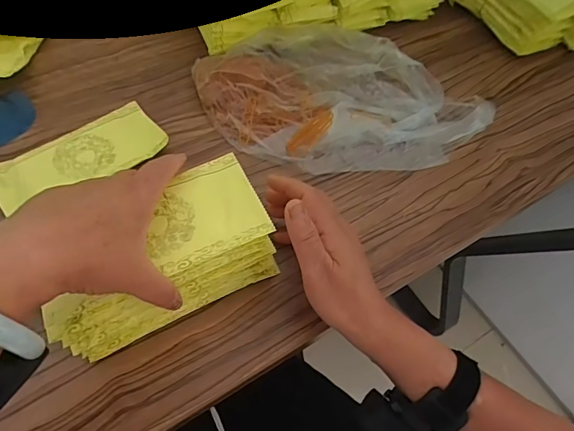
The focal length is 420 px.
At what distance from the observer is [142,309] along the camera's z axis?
1.091 feet

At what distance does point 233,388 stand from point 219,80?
33.6cm

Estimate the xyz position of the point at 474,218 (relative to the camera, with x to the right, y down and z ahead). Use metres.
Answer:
(0.201, 0.004, 0.449)

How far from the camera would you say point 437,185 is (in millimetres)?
465

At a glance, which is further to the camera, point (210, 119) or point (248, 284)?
point (210, 119)

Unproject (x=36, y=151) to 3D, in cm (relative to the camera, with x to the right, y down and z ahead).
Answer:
(-26.4, -6.7, 44.2)

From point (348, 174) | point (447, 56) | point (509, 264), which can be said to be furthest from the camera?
point (509, 264)

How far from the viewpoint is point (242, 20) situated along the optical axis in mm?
503

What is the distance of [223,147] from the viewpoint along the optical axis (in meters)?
0.48

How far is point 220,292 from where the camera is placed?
36.9 cm

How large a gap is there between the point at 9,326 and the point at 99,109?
13.96 inches

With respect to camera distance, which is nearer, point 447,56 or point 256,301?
point 256,301

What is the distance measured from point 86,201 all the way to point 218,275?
4.93 inches

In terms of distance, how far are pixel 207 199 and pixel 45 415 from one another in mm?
205

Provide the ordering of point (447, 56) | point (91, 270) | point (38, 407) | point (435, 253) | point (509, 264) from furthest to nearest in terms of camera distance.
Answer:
point (509, 264)
point (447, 56)
point (435, 253)
point (38, 407)
point (91, 270)

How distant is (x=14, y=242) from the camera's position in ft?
0.72

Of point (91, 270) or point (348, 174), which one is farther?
point (348, 174)

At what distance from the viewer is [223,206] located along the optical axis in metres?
0.34

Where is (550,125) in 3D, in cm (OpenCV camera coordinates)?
(32.4, -11.0, 51.6)

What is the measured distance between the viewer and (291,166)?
18.34 inches

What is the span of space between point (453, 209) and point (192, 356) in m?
0.30

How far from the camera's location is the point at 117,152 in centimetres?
45.2

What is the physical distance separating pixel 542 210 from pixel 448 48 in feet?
1.07
